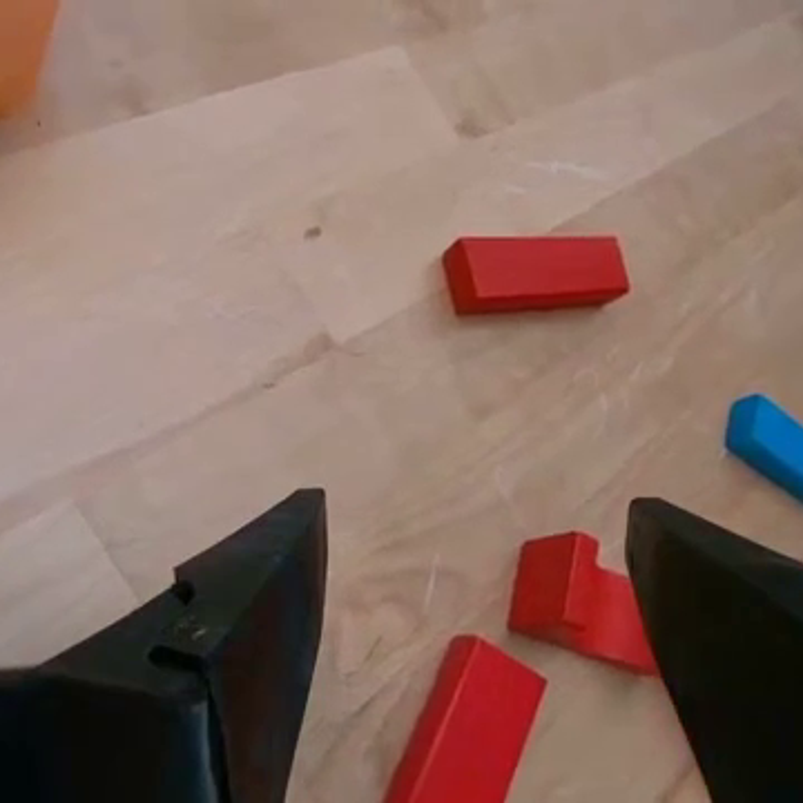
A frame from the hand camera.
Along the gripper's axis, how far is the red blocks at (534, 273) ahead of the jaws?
17.4 centimetres.
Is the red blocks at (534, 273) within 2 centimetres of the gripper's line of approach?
No.
